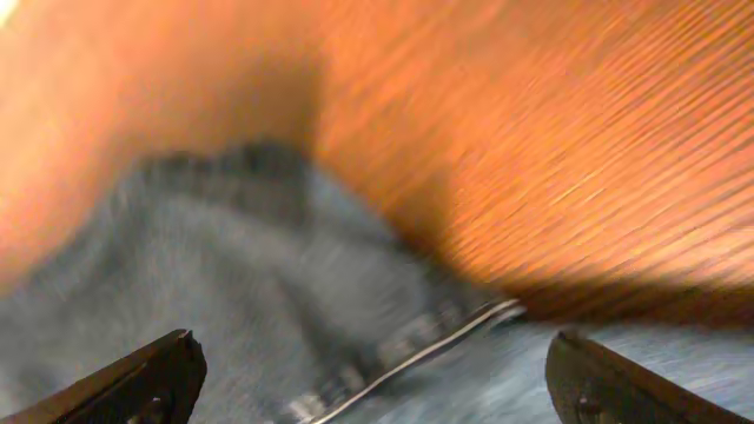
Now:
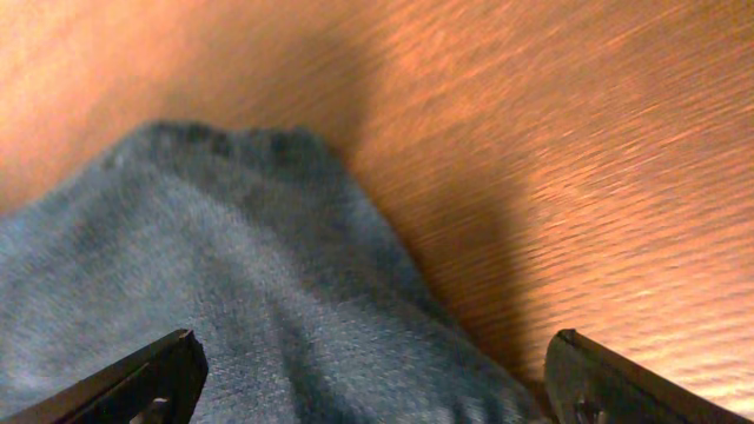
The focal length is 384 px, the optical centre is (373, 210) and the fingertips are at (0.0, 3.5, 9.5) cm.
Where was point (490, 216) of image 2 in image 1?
[434, 167]
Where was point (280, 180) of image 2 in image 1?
[260, 182]
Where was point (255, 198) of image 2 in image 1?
[239, 198]
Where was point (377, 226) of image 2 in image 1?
[347, 198]
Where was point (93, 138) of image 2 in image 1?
[96, 182]
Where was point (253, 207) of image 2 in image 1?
[243, 208]
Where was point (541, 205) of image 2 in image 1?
[470, 148]
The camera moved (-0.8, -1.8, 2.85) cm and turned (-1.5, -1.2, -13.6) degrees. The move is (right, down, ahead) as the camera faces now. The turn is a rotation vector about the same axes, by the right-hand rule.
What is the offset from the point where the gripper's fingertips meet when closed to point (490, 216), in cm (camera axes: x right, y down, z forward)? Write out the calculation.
Same point in image 1: (434, 167)
Lens distortion: small
Without the rotation = (434, 167) rotated by (1.5, 1.2, 13.6) degrees = (452, 173)
Disparity in y = 173 - 216 = -43 px
Pixels from centre = 173 - 210 = -37 px
Depth = (focal length * move down - pixels from centre * move ahead) / disparity = (384 * (-1.8) - (-37) * 2.85) / (-43) = (-691.2 - (-105.45)) / (-43) = -585.75 / (-43) = 13.6 cm
Right of the camera = (x - centre x) * depth / focal length = (490 - 373) * 13.6 / 384 = 4.1 cm
Down from the camera = (y - centre y) * depth / focal length = (216 - 210) * 13.6 / 384 = 0.2 cm
From the fingertips = (right, down, depth) - fingertips = (4.1, 0.2, 13.6) - (0.0, 3.5, 9.5) = (4.1, -3.3, 4.1) cm
Between the fingers? no
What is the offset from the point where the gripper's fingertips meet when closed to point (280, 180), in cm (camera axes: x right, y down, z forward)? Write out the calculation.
Same point in image 1: (260, 182)
Lens distortion: small
Without the rotation = (260, 182) rotated by (1.5, 1.2, 13.6) degrees = (279, 147)
Disparity in y = 147 - 180 = -33 px
Pixels from centre = 147 - 210 = -63 px
Depth = (focal length * move down - pixels from centre * move ahead) / disparity = (384 * (-1.8) - (-63) * 2.85) / (-33) = (-691.2 - (-179.55)) / (-33) = -511.65 / (-33) = 15.5 cm
Right of the camera = (x - centre x) * depth / focal length = (280 - 373) * 15.5 / 384 = -3.8 cm
Down from the camera = (y - centre y) * depth / focal length = (180 - 210) * 15.5 / 384 = -1.2 cm
From the fingertips = (right, down, depth) - fingertips = (-3.8, -1.2, 15.5) - (0.0, 3.5, 9.5) = (-3.8, -4.7, 6.0) cm
Between the fingers? no
